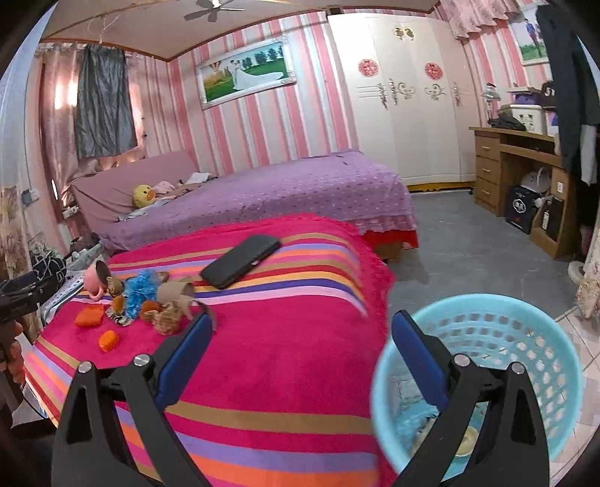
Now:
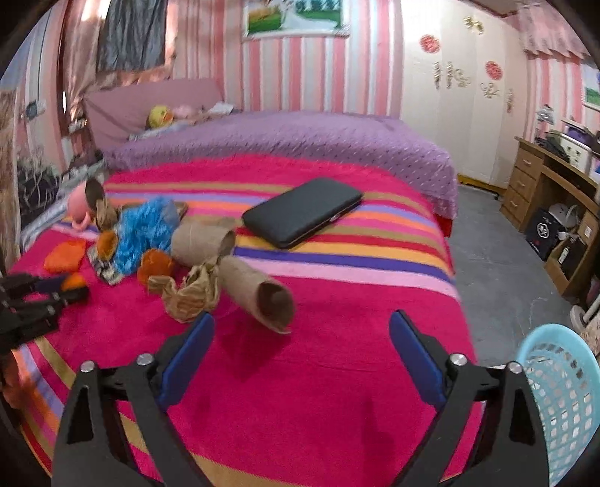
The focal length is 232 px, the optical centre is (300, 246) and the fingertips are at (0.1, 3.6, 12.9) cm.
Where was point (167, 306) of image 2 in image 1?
[155, 327]
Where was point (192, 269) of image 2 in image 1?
[165, 304]
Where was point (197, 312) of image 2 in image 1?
[170, 326]
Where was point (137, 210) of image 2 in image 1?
[135, 279]
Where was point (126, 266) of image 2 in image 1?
[133, 313]
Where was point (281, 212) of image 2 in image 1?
[222, 267]
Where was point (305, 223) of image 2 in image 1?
[235, 270]
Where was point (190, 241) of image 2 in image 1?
[166, 292]
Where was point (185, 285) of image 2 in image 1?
[162, 311]
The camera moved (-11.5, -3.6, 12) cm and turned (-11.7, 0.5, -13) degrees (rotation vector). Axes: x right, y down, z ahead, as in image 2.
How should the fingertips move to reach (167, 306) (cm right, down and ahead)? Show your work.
In image 1: (155, 327)
Lens distortion: too large to triangulate
Depth ~ 14.7 cm
Right of the camera ~ -9.9 cm
Down from the camera ~ 4.5 cm
Offset = (right, down, depth) - fingertips = (-9.9, 4.5, 14.7) - (0.1, 3.6, 12.9) = (-10.0, 0.9, 1.8) cm
Would closing now pinch that exact spot? no
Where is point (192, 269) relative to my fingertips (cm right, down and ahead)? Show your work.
In image 1: (165, 304)
Lens distortion: too large to triangulate
Depth ~ 15.4 cm
Right of the camera ~ -7.8 cm
Down from the camera ~ 1.7 cm
Offset = (right, down, depth) - fingertips = (-7.8, 1.7, 15.4) - (0.1, 3.6, 12.9) = (-7.9, -1.9, 2.5) cm
Would closing now pinch that exact spot? no
